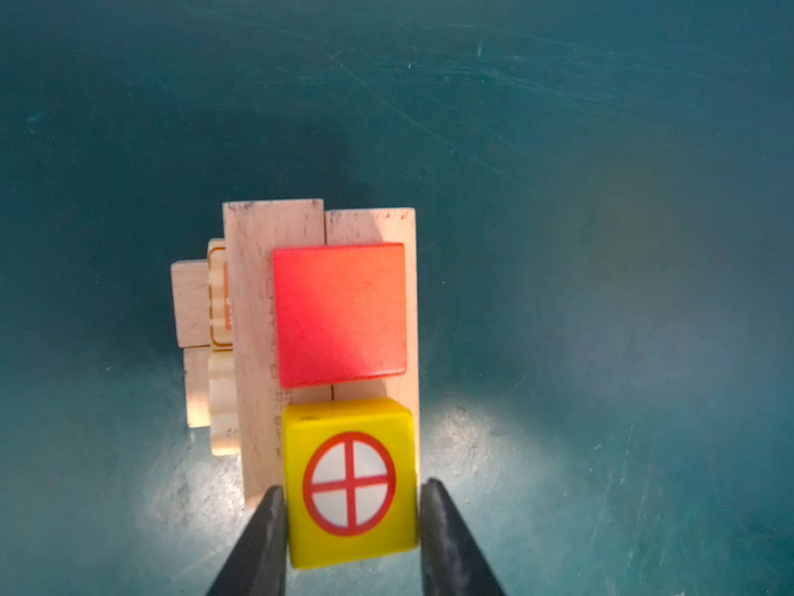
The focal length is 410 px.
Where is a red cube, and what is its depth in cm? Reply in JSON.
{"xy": [340, 288], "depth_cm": 9.5}
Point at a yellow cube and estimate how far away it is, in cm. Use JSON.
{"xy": [348, 441], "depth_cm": 9.0}
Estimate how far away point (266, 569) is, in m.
0.07
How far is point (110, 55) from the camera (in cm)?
12.6
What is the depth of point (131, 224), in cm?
13.2
